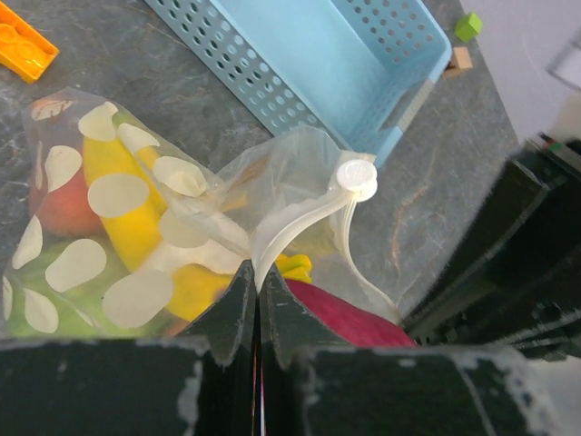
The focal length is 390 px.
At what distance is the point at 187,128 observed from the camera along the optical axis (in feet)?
1.18

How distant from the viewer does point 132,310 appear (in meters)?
0.22

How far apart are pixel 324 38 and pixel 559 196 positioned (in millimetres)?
362

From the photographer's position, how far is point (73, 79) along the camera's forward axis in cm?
31.3

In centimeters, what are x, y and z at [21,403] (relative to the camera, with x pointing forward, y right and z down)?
(2.9, -2.1, 1.4)

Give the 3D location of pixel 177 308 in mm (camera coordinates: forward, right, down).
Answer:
(217, -64, 51)

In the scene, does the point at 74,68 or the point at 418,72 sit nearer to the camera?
the point at 74,68

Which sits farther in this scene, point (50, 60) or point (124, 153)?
point (50, 60)

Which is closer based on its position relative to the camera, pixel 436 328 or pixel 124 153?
pixel 436 328

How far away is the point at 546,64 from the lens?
23.63 inches

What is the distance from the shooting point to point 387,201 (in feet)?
1.56

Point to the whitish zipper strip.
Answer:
[300, 222]

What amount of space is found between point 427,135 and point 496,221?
1.243 feet

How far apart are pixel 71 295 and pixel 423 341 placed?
0.20 meters

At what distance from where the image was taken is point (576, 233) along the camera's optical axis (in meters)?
0.16

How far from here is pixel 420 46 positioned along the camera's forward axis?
45.8 cm

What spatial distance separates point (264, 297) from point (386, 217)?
38.7cm

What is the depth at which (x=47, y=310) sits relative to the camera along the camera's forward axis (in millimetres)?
222
